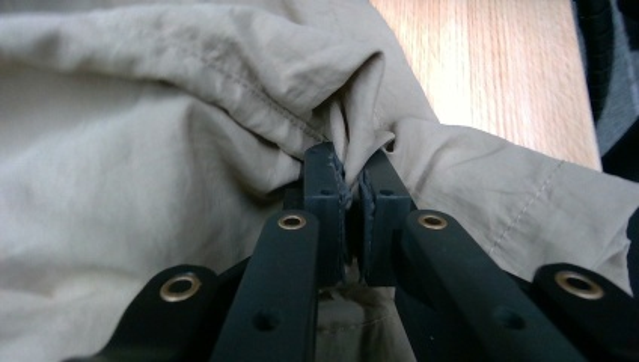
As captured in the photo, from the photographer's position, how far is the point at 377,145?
10.7 cm

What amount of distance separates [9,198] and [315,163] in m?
0.096

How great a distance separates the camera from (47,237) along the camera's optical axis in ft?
0.321

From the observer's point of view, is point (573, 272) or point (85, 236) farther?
point (85, 236)

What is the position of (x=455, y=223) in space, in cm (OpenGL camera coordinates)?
(3.1, -1.0, -7.5)

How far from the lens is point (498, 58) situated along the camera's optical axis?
129mm

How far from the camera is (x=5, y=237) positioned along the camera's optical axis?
0.321 feet

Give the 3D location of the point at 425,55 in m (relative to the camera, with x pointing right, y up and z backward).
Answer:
(0.043, 0.051, -0.132)

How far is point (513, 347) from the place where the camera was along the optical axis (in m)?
0.046

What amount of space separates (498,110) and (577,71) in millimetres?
36

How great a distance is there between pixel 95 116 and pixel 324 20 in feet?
0.304

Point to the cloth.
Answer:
(149,151)

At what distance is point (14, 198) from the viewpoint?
0.332 ft

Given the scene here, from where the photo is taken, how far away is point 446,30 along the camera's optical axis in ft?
0.443

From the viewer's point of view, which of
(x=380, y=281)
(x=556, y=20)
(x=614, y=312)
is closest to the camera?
(x=614, y=312)

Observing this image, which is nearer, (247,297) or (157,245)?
(247,297)

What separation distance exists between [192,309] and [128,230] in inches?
2.10

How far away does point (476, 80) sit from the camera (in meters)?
0.127
